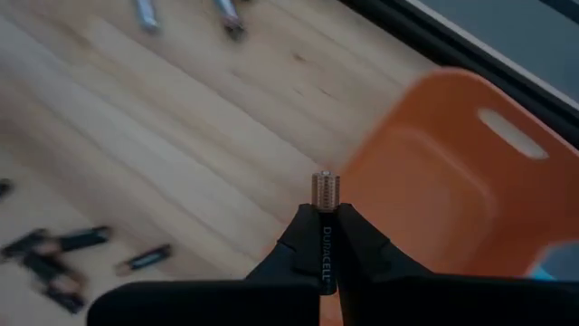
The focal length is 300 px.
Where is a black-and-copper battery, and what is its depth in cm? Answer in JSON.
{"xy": [161, 253], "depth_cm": 22.9}
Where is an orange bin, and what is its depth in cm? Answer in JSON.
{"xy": [461, 173], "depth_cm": 23.9}
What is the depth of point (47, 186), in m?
0.241
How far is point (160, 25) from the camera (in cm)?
25.6
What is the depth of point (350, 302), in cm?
7.4
